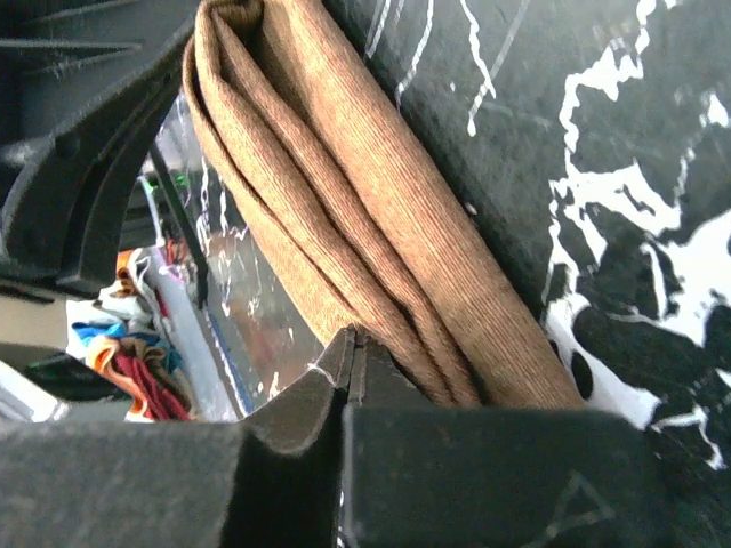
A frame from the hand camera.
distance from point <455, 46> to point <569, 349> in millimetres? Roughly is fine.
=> 67
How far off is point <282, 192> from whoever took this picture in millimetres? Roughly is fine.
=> 142
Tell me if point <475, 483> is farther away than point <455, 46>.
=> No
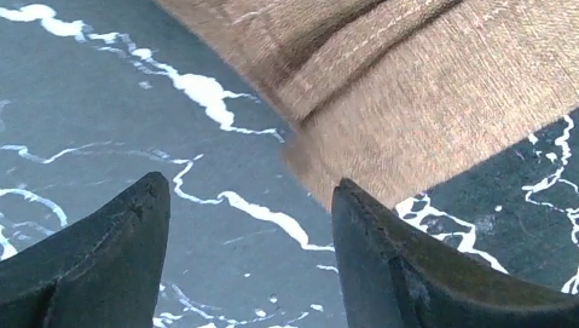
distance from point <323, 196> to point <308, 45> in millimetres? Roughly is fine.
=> 57
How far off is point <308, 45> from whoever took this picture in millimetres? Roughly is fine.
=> 167
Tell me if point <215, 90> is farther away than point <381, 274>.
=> Yes
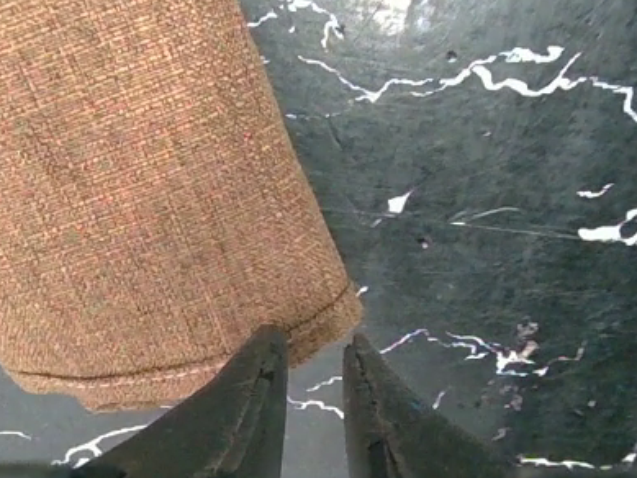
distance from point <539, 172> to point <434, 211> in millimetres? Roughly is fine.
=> 29
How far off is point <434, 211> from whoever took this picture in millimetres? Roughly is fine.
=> 182
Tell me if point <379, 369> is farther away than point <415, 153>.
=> No
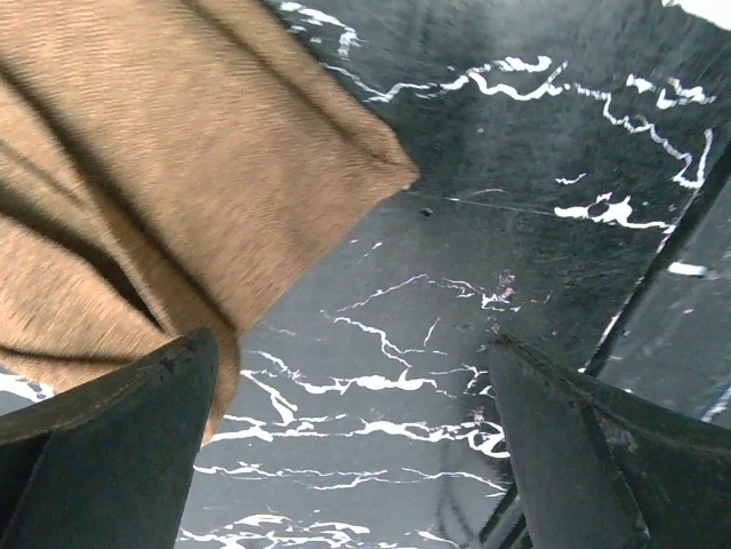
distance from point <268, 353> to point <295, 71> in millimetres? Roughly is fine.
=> 118
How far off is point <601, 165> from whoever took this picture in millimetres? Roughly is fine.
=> 158
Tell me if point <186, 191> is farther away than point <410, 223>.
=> No
